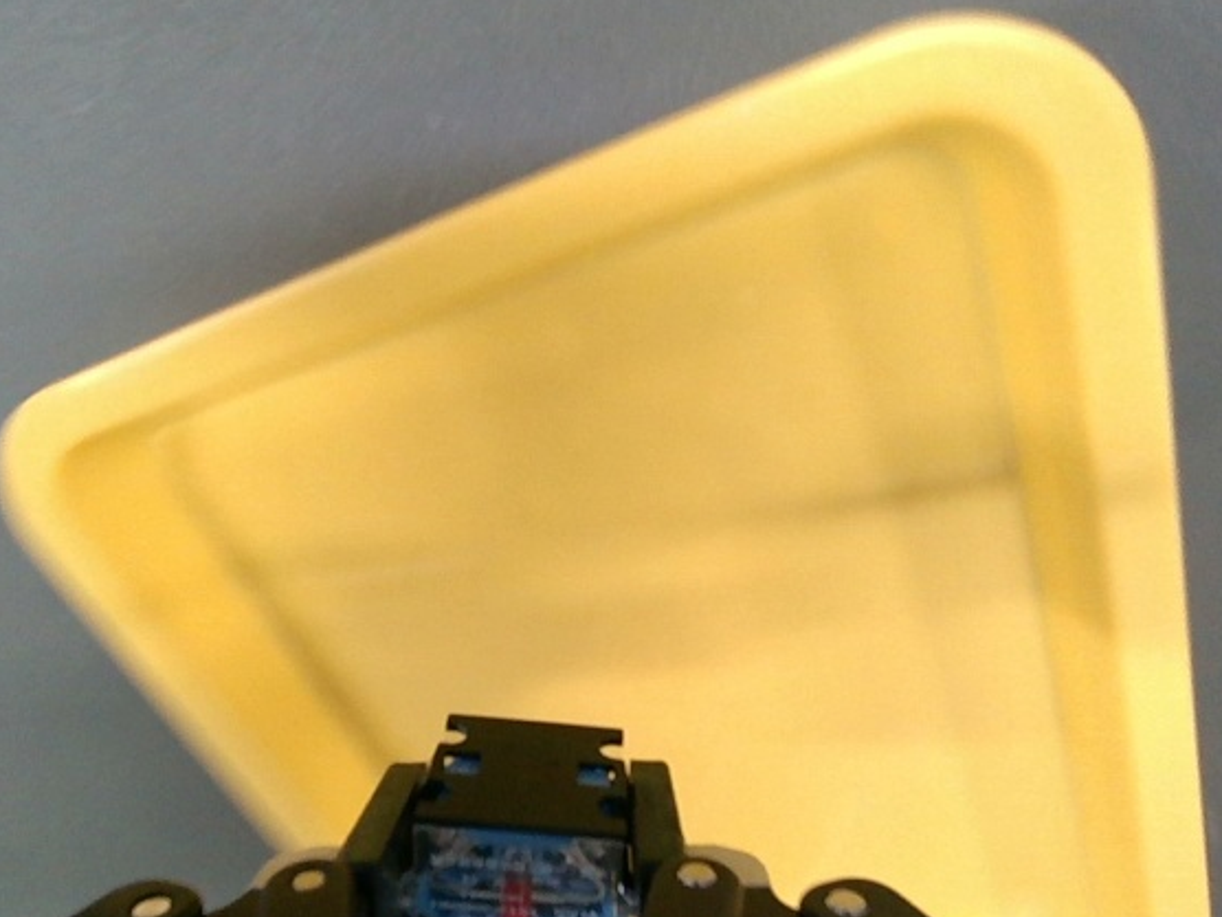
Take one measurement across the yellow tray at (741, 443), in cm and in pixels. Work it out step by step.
Real span ≈ 26.8 cm
Edge pixels: (77, 606), (1177, 522)
Span in the image = √((1177 - 77)² + (606 - 522)²) = 1103 px
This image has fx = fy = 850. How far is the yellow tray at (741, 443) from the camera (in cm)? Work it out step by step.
Distance from the camera = focal length × real span / span in the image = 850 × 26.8 / 1103 = 20.7 cm
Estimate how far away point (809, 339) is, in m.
0.191
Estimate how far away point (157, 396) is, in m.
0.193
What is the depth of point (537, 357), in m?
0.203
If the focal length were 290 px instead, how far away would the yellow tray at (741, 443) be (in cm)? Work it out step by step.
Distance from the camera = focal length × real span / span in the image = 290 × 26.8 / 1103 = 7.0 cm
